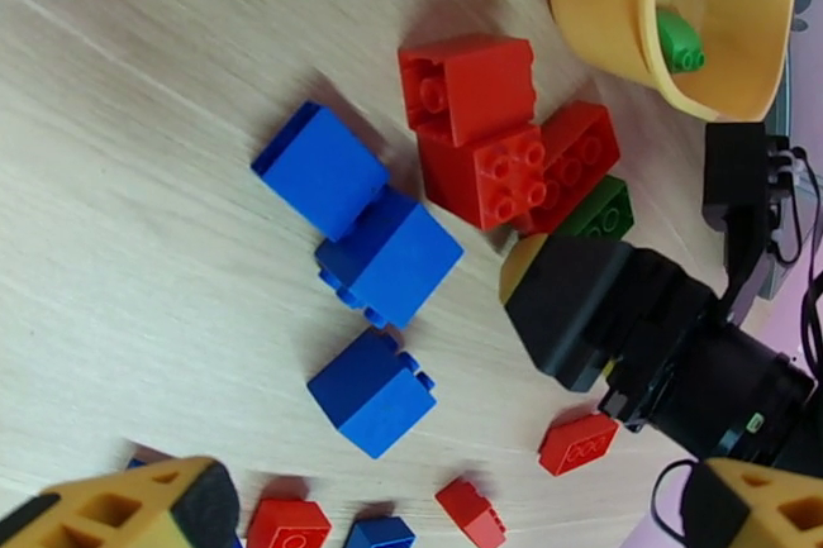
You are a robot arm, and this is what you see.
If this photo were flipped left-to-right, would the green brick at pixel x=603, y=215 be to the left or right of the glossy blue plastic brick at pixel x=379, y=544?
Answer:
left
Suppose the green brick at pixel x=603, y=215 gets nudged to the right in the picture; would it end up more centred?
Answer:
no
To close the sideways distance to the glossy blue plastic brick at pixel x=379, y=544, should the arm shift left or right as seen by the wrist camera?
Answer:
left
